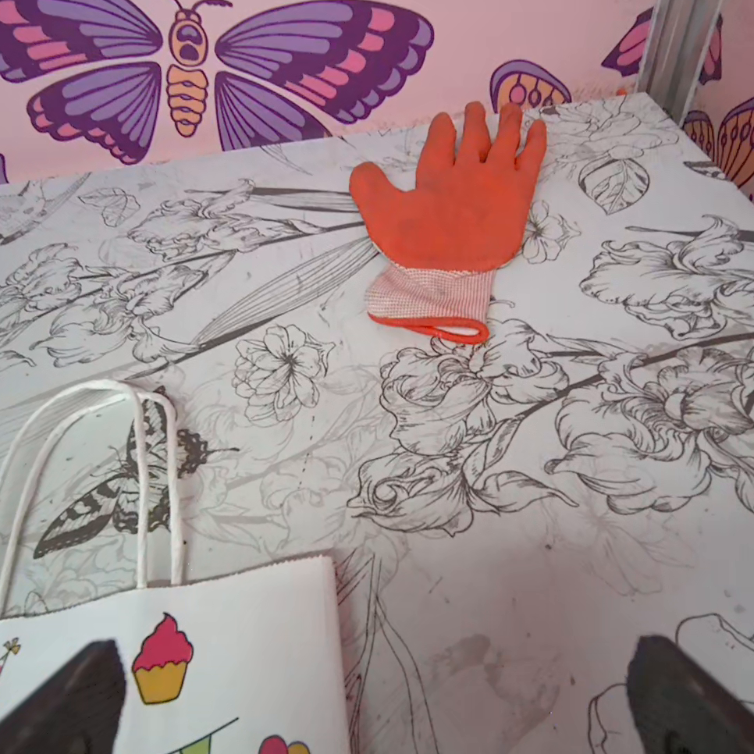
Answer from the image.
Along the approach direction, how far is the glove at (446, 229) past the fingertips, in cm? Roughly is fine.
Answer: 27 centimetres
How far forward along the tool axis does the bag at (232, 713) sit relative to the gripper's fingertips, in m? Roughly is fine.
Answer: 0.05 metres
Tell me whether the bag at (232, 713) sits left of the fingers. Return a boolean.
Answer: true
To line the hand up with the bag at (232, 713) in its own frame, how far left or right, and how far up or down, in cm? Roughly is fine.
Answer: left 5 centimetres / down 9 centimetres
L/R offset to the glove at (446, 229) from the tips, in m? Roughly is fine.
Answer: right 0.04 metres
